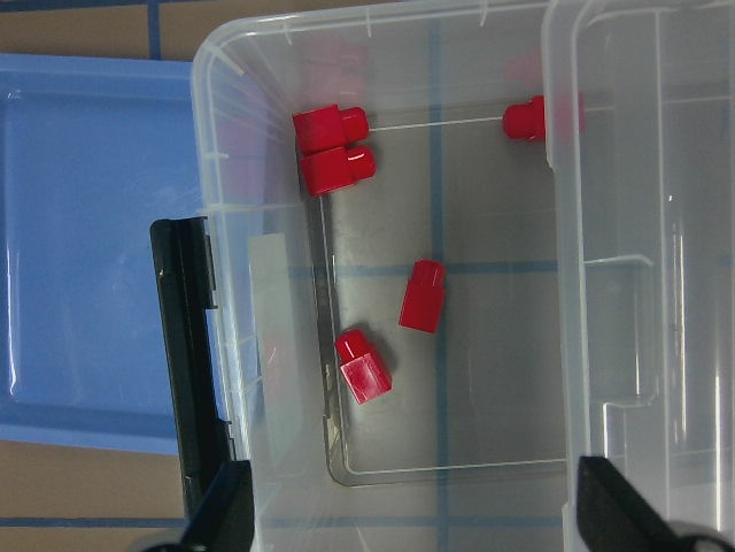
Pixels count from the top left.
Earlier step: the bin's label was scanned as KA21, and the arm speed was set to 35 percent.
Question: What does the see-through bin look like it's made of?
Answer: Clear plastic

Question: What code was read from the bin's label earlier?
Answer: The bin's label was scanned as KA21.

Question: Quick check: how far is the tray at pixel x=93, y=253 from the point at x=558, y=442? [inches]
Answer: It comes to 17.7 in.

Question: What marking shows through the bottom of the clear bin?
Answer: Crossing blue lines

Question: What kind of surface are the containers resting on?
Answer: They are resting on a flat brown surface.

